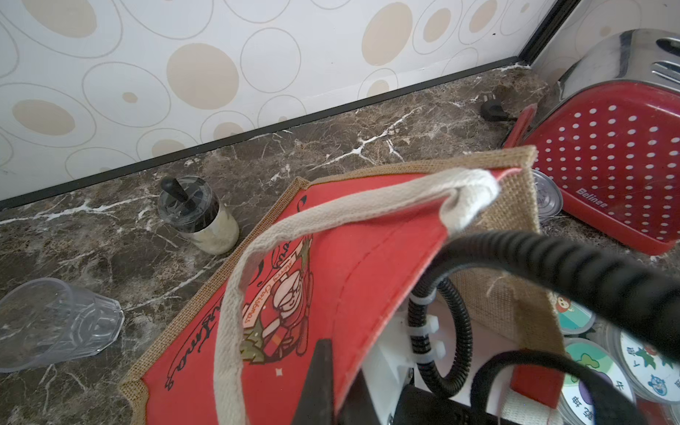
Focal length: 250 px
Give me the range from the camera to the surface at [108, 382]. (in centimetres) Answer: 30.1 centimeters.
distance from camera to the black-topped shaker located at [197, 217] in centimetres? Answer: 28.2 centimeters.
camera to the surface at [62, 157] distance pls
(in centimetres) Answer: 39.2 centimeters.
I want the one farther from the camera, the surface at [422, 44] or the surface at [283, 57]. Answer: The surface at [422, 44].
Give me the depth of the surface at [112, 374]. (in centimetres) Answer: 30.4 centimeters.
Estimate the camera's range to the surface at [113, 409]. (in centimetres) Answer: 29.0 centimeters.
